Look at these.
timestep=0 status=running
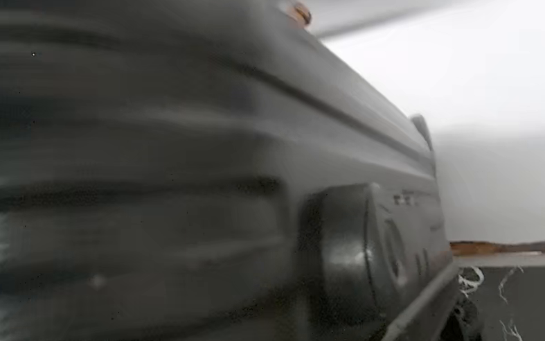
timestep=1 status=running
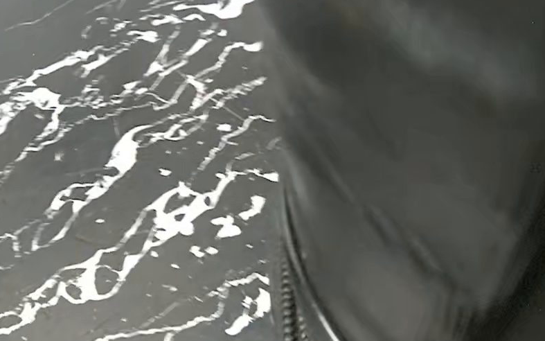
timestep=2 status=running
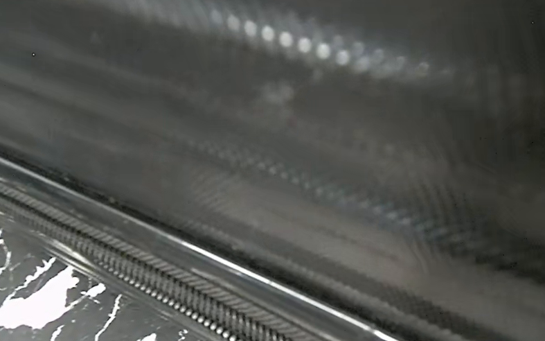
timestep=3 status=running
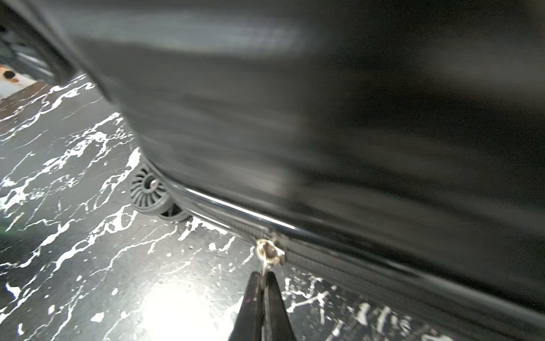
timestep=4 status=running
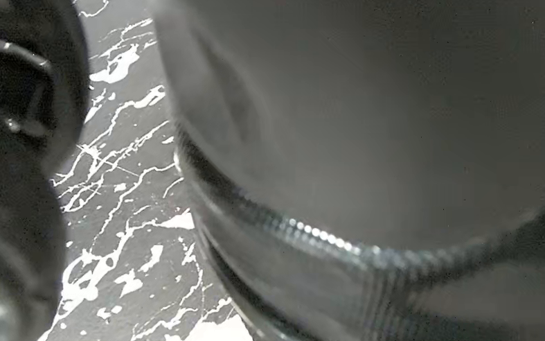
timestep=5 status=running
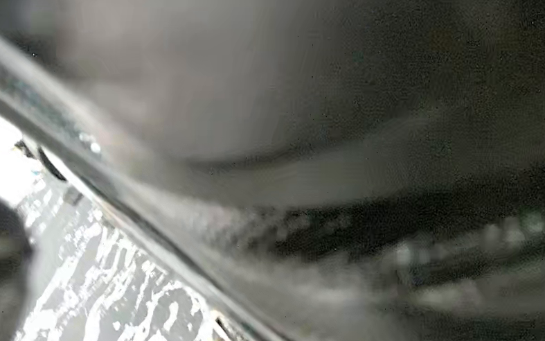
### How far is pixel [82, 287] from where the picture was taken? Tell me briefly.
38 cm, roughly.

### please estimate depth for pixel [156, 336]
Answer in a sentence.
It's 29 cm away.

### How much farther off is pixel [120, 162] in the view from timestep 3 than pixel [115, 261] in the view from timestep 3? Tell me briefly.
Something like 6 cm.

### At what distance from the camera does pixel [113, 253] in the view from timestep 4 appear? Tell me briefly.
Around 27 cm.

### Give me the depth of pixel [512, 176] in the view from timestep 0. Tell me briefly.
Approximately 46 cm.

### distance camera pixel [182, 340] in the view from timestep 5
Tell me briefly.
27 cm or so.

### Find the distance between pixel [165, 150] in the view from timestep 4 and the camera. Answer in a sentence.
It's 31 cm away.

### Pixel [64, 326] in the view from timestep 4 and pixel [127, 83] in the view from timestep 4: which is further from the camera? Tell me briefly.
Pixel [127, 83] in the view from timestep 4, I'd say.

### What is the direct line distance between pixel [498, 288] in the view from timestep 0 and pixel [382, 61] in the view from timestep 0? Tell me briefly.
Close to 24 cm.

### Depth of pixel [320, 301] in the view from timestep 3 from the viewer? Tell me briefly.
About 15 cm.

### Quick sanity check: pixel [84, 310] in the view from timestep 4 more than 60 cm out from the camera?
No.

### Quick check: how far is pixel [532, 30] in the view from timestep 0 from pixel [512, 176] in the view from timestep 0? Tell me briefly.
14 cm or so.

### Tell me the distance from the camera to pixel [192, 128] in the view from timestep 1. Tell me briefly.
Looks like 29 cm.

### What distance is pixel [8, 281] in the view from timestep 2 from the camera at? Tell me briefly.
Around 26 cm.

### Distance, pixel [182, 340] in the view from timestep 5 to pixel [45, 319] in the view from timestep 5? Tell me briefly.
About 18 cm, straight-line.

